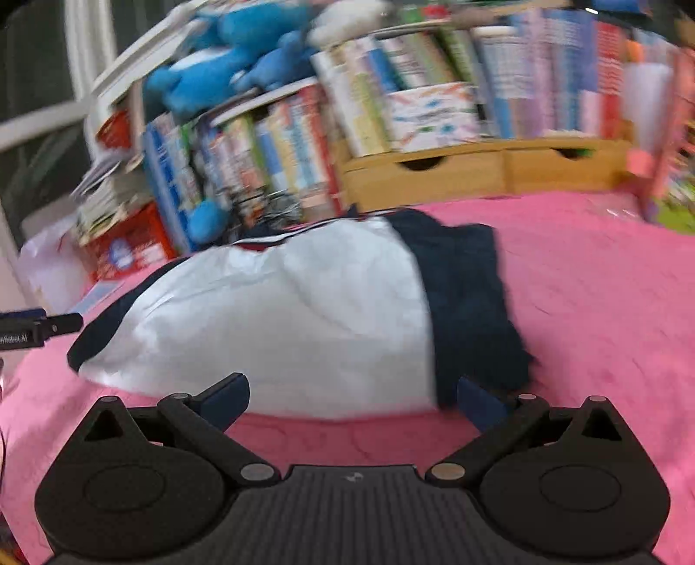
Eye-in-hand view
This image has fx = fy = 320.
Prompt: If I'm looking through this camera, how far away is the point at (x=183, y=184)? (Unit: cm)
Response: Depth: 51.5 centimetres.

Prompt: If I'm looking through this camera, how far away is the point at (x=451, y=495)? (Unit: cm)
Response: Depth: 4.9 centimetres.

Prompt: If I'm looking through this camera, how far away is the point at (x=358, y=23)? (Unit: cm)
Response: Depth: 37.9 centimetres.

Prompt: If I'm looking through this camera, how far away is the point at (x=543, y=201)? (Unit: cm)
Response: Depth: 37.3 centimetres.

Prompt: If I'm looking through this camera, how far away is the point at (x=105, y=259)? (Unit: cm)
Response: Depth: 61.5 centimetres.

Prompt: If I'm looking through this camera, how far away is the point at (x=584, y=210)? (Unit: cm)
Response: Depth: 32.5 centimetres.

